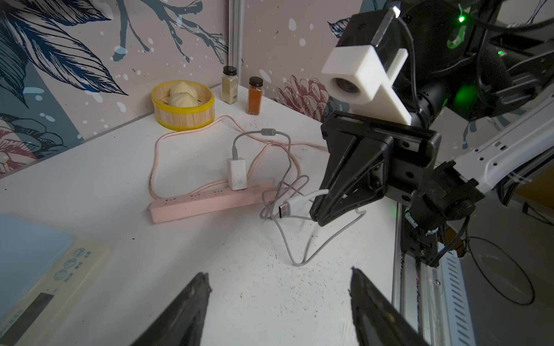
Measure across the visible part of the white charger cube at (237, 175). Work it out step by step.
Physical size ~ 5.7 cm
Edges: (236, 159), (238, 189)
Size in the image = sqrt((238 - 236)**2 + (189 - 159)**2) = 30 px
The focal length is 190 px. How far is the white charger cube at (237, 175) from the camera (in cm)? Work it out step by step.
Depth = focal length * physical size / size in the image = 190 * 5.7 / 30 = 36.1 cm
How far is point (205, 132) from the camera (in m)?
0.556
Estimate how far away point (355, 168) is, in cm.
16.5
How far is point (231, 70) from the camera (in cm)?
62.6
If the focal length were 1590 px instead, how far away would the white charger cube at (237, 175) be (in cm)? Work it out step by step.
Depth = focal length * physical size / size in the image = 1590 * 5.7 / 30 = 302.1 cm
